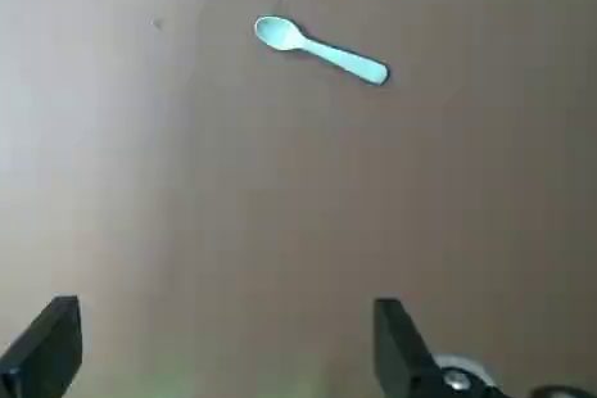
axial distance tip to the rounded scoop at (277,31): 42 centimetres.
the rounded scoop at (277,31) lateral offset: Right 3 centimetres.
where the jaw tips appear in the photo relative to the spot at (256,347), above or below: Above.
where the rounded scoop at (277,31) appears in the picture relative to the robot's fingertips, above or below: Above.
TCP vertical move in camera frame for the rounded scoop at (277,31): Up.
